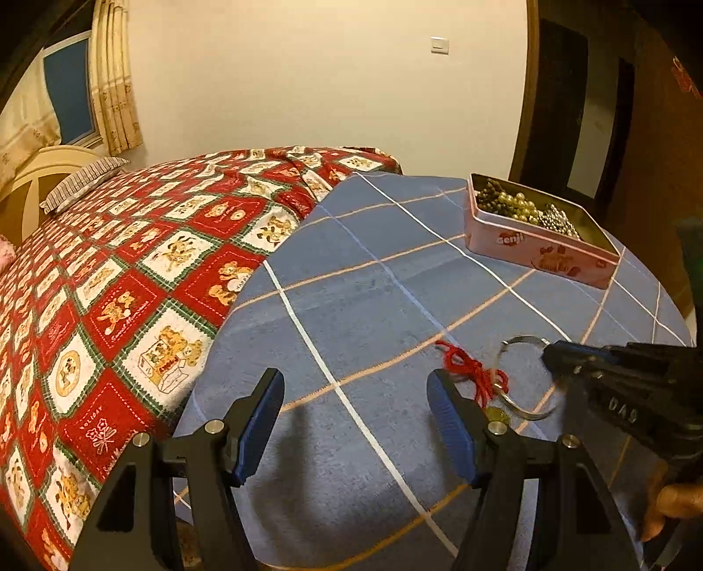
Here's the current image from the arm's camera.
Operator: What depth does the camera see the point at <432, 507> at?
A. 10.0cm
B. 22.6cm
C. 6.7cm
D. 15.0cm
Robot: A
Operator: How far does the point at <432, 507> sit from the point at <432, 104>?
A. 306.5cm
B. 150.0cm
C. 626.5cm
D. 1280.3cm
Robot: B
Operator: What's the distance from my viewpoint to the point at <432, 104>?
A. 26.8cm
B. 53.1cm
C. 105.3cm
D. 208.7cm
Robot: C
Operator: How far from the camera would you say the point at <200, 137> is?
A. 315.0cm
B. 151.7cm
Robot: B
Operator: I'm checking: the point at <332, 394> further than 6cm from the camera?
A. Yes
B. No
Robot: A
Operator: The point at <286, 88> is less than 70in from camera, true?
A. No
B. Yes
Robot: B
